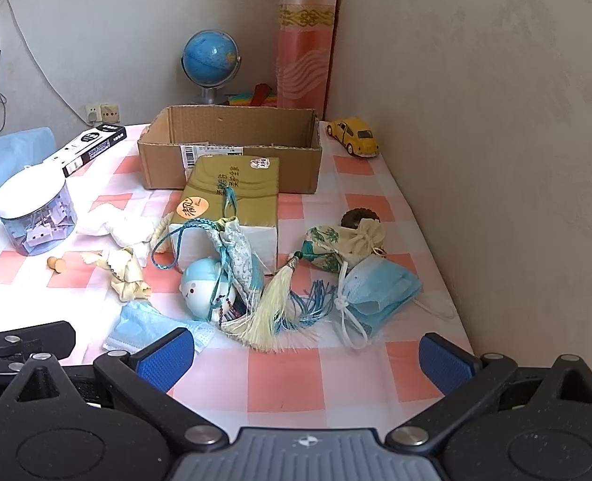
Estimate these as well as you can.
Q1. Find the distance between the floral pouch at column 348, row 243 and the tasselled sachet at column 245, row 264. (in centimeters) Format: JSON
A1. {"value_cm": 11.6}

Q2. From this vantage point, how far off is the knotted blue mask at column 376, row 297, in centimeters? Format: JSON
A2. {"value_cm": 27.1}

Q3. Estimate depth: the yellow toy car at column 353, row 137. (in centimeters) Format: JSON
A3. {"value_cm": 53.3}

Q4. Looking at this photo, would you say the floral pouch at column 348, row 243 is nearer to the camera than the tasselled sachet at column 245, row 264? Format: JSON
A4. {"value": false}

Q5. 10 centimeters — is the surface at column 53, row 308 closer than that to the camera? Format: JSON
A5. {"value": false}

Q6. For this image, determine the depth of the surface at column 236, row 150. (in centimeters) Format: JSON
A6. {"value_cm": 39.8}

